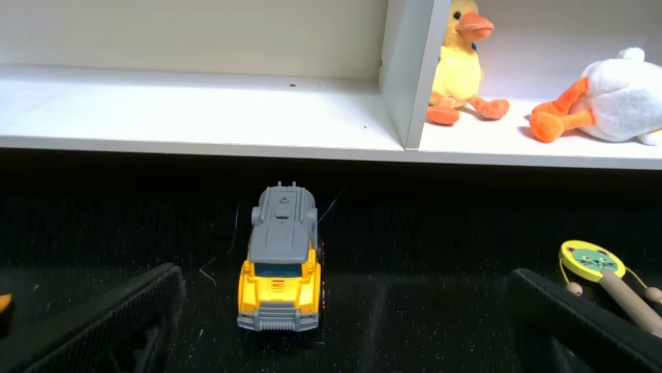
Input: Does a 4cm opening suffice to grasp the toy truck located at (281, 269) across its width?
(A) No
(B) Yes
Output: A
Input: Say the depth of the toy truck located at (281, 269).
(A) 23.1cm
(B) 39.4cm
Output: A
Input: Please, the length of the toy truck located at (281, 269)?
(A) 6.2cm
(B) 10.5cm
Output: B
